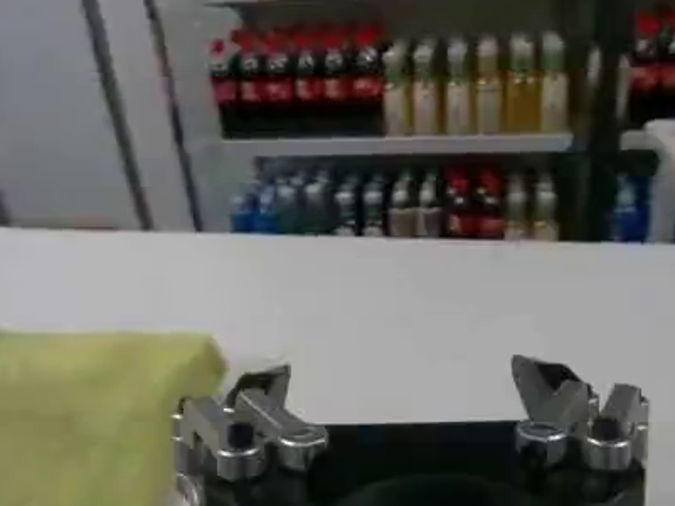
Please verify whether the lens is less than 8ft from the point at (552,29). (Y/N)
Y

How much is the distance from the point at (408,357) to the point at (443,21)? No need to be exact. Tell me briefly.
Roughly 4ft in a straight line.

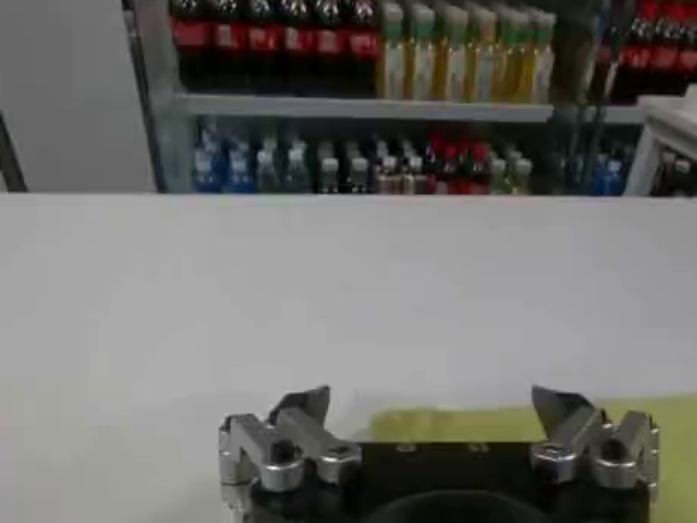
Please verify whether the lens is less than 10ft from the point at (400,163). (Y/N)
Y

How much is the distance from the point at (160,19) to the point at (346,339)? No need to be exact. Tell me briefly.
Roughly 3ft in a straight line.

